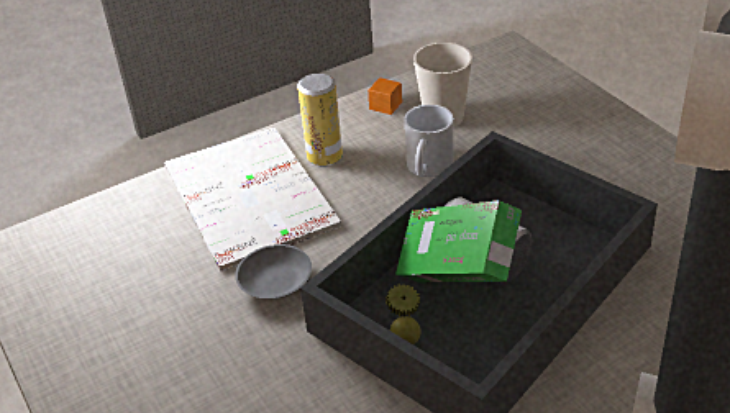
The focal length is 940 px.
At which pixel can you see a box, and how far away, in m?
(460, 243), 1.072 m

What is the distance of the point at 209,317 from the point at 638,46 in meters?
1.961

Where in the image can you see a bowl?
[273, 271]

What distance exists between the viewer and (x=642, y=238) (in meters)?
1.180

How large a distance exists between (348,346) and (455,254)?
164 millimetres

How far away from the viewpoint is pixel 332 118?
1346 mm

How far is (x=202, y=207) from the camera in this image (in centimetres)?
133.2

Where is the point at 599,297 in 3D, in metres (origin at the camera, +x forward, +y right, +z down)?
(1.138, 0.286, 0.112)

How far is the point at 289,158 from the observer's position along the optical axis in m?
1.403

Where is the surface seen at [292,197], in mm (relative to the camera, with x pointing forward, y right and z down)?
(1334, -100, -13)

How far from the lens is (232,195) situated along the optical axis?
134.6cm

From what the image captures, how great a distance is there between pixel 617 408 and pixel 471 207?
27.6cm

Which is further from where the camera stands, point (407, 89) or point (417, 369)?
point (407, 89)

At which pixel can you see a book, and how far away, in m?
(250, 197), 1.341 m

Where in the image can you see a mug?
[428, 145]

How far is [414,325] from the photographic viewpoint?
110.7 centimetres

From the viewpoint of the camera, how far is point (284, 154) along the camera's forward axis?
141.0 centimetres

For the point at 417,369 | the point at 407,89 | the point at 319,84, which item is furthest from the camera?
the point at 407,89

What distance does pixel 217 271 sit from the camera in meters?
1.250

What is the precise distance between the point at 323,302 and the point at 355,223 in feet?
0.747

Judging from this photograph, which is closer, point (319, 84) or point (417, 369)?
point (417, 369)
